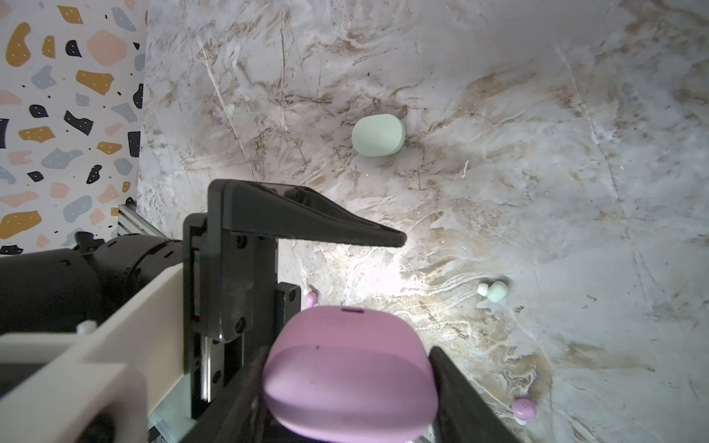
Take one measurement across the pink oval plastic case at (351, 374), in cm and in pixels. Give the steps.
Physical span ≈ 5.5 cm
Endpoints: (262, 374), (433, 374)
Span in the image = 433 - 262 = 171 px
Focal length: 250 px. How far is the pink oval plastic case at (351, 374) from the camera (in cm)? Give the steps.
Distance = focal length * physical span / span in the image = 250 * 5.5 / 171 = 8.0 cm
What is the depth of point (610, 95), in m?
0.206
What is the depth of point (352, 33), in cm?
29.6
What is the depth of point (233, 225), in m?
0.108
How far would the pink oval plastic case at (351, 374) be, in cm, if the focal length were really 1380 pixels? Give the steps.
Distance = focal length * physical span / span in the image = 1380 * 5.5 / 171 = 44.4 cm
